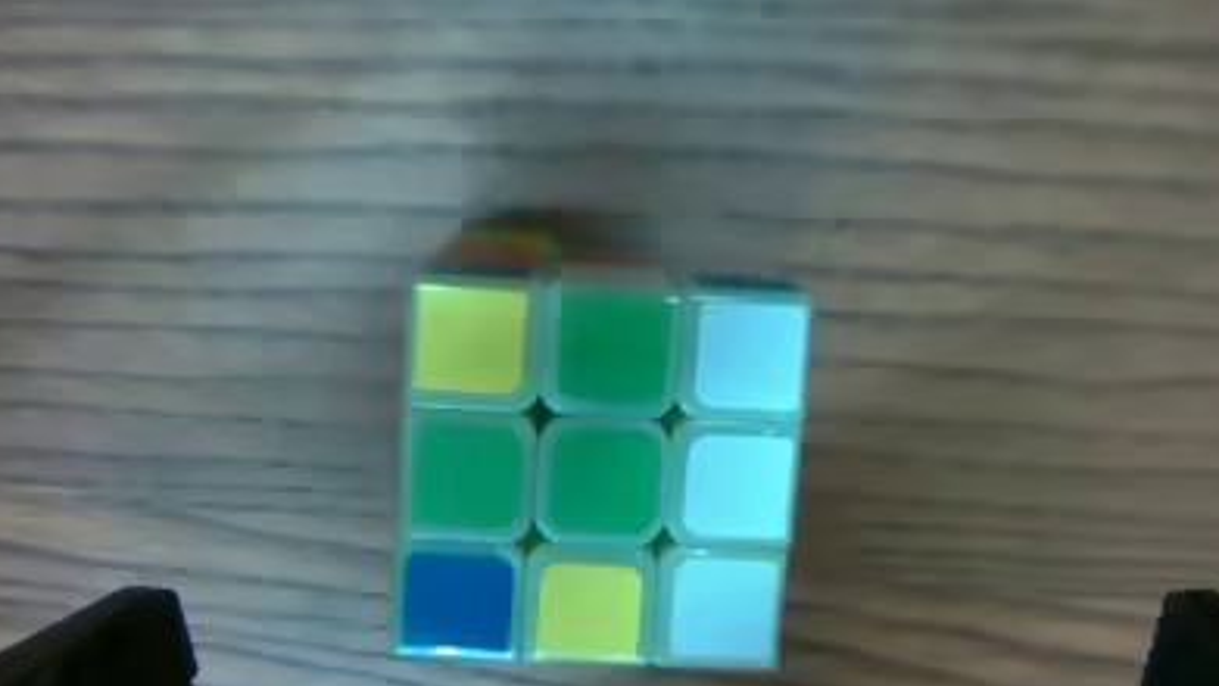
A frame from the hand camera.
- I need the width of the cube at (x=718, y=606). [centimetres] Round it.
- 2 cm.
